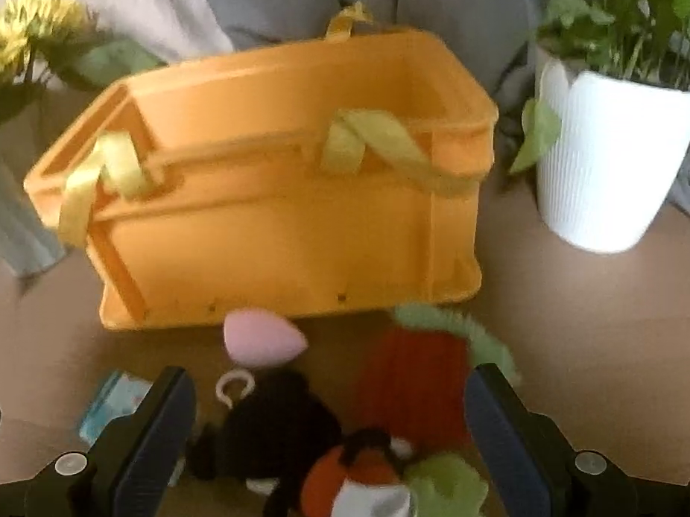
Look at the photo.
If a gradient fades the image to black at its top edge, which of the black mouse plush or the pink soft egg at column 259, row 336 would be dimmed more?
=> The pink soft egg
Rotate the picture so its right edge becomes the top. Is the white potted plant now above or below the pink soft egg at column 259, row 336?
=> Above
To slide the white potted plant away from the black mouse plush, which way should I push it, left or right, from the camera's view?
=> Right
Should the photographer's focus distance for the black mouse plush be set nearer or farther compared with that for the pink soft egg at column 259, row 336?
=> Nearer
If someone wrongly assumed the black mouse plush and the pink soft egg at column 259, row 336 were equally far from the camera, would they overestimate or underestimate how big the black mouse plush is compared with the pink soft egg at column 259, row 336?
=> Overestimate
